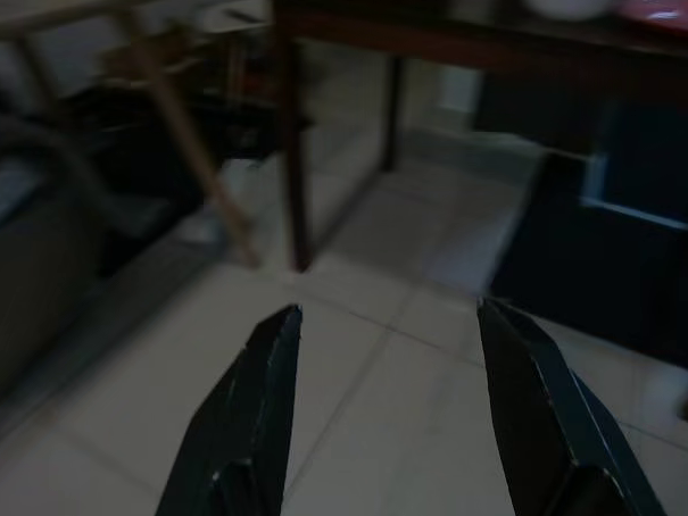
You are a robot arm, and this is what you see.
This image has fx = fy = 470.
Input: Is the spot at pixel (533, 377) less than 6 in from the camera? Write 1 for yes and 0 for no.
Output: 1
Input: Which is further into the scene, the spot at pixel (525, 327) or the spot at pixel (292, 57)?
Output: The spot at pixel (292, 57) is the more distant one.
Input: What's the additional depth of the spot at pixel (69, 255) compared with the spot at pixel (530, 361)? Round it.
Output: Close to 35 in.
